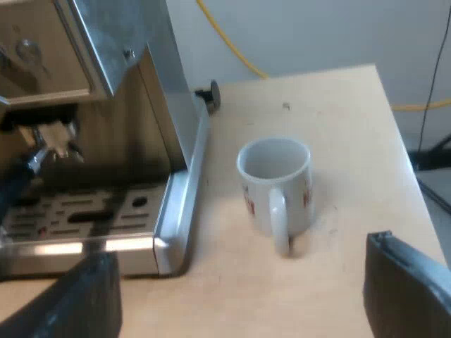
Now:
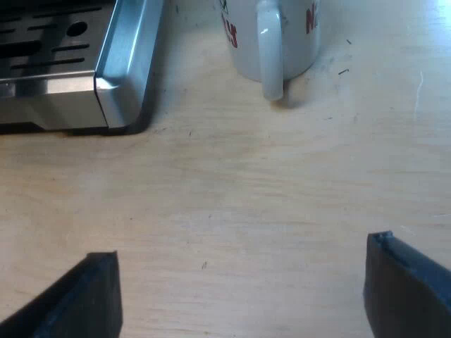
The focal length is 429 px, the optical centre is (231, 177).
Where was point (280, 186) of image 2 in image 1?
[289, 321]
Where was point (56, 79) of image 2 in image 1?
[125, 239]
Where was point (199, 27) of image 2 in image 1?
[225, 194]
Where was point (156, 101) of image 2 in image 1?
[193, 251]
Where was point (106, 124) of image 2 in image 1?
[158, 272]
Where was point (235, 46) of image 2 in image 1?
[253, 213]
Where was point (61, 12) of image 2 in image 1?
[127, 188]
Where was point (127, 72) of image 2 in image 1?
[176, 233]
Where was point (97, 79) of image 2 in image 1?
[155, 239]
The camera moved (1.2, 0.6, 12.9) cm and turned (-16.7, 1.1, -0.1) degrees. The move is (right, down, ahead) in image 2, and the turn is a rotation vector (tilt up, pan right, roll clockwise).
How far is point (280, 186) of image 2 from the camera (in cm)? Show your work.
Match in image 1: (289, 321)
Lens distortion: small
With the camera's turn undone = (289, 321) rotated by (16.7, -1.1, 0.1) degrees = (278, 191)
Shift in y = 191 − 186 = 5 px, too small to triangulate
Depth by eye ≈ 32.0 cm
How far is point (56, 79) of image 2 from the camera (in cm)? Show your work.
Match in image 1: (125, 239)
Lens distortion: small
With the camera's turn undone = (125, 239) rotated by (16.7, -1.1, 0.1) degrees = (116, 113)
Shift in x = 116 − 56 = 60 px
Pixels from centre = 116 − 231 = -115 px
Depth = (focal length × move right − pixels from centre × move ahead) ÷ shift = (429 × 1.2 − (-115) × 12.9) ÷ 60 = (514.8 − (-1483.5)) ÷ 60 = 1998.3 ÷ 60 = 33.3 cm
